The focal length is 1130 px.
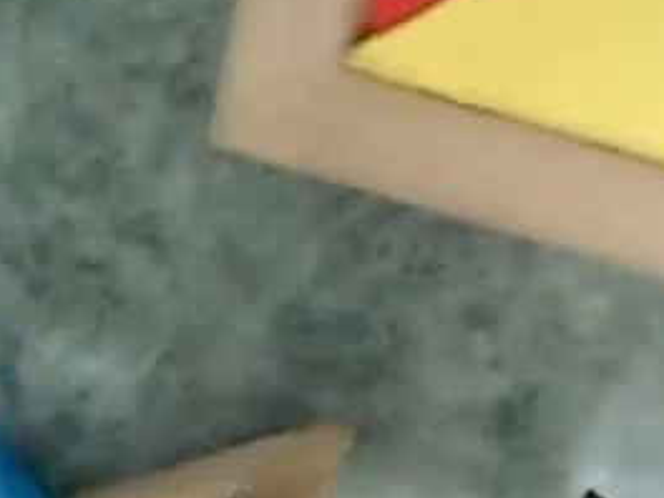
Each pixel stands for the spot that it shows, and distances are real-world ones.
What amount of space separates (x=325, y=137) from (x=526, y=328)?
1.24 inches

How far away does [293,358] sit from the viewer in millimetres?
121

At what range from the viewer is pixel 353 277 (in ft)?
0.387

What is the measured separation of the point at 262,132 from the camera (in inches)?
4.10

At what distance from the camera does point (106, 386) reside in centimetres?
12.3

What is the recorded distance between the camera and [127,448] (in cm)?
12.5

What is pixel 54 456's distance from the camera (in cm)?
12.6

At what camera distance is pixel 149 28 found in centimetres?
11.1

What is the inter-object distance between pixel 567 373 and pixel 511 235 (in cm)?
1.7

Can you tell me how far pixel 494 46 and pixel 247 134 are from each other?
0.91 inches

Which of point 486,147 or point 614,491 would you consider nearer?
point 486,147

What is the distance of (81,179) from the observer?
11.6 centimetres

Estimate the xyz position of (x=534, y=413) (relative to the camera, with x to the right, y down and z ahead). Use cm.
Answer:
(2.2, 1.8, 12.2)

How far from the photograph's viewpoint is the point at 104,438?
0.409ft

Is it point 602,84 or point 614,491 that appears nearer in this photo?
point 602,84

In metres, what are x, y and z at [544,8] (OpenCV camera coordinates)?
(0.018, -0.020, 0.099)

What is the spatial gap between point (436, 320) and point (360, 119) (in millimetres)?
26

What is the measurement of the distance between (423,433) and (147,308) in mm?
33

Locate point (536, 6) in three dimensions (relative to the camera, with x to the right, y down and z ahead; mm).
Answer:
(17, -20, 99)

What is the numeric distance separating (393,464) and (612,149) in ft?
0.141
